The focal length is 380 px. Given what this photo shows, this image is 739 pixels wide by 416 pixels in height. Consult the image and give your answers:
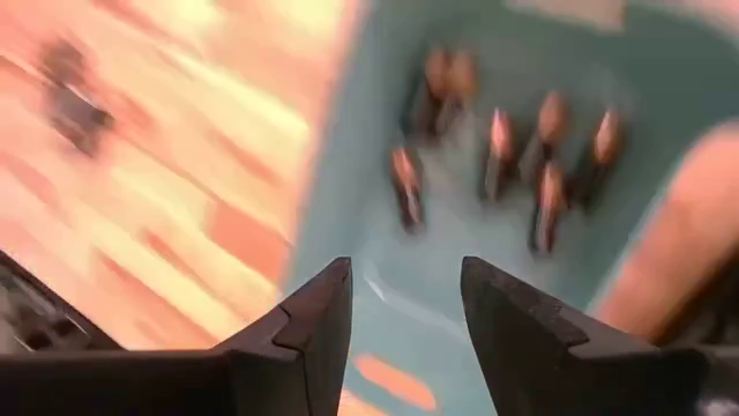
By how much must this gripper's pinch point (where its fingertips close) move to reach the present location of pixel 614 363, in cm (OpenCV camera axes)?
(2.0, 0.1, -6.2)

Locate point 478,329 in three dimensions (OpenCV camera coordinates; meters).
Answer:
(0.025, 0.030, 0.092)

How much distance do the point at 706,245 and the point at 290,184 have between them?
248mm

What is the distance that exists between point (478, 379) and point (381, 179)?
0.497ft

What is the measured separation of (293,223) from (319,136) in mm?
68

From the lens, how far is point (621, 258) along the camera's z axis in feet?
0.673

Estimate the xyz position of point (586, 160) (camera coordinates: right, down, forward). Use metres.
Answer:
(0.112, -0.025, 0.198)

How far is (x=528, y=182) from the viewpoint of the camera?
211 mm

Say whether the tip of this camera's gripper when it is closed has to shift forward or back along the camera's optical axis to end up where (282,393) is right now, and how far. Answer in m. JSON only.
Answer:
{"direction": "back", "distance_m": 0.059}

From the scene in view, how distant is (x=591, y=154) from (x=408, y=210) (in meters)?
0.108

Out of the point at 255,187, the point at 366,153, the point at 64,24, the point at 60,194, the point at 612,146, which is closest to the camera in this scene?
the point at 612,146

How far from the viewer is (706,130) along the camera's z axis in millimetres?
179

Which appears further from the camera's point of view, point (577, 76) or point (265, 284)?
point (265, 284)

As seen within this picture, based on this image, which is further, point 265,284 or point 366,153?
point 265,284

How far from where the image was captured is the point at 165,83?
29.1 centimetres

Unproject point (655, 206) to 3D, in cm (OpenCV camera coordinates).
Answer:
(14.6, -0.1, 19.4)

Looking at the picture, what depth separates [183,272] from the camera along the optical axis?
333mm

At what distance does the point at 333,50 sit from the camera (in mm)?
237

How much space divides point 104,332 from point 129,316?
0.173ft

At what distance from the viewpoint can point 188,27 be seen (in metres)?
0.271

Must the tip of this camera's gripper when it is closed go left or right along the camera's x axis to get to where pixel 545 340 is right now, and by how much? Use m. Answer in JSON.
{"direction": "right", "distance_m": 0.018}

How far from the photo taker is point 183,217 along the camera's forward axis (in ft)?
1.041

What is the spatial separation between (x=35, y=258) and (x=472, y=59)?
49.9 cm

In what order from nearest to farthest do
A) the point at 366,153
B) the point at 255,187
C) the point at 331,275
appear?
1. the point at 331,275
2. the point at 366,153
3. the point at 255,187

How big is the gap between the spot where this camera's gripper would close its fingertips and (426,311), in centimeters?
15.8

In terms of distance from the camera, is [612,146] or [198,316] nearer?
[612,146]

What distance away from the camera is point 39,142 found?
363 millimetres
